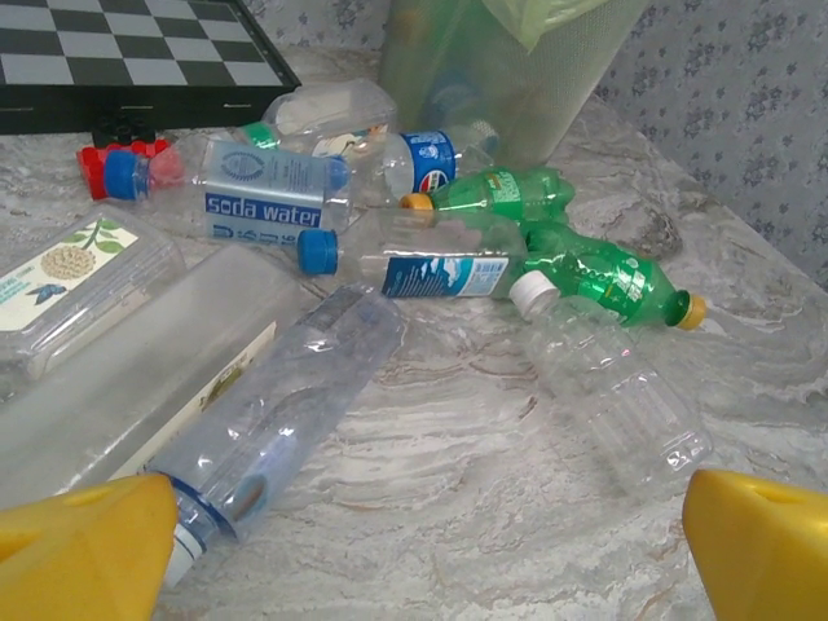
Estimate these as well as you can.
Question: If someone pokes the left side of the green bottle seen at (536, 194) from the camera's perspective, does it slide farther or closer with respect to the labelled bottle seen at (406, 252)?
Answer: farther

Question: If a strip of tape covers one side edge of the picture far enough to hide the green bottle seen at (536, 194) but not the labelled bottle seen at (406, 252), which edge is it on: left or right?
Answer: right

